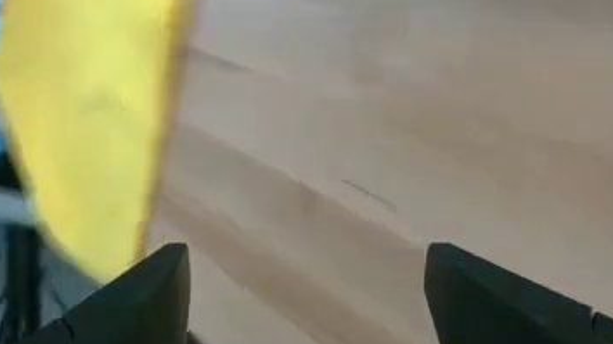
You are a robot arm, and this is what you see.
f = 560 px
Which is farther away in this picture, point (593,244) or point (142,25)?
point (142,25)
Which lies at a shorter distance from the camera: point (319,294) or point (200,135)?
point (319,294)
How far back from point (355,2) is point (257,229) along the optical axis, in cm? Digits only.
6.8
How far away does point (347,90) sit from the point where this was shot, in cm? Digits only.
25.5
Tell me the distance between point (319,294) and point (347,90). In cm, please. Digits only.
10.2
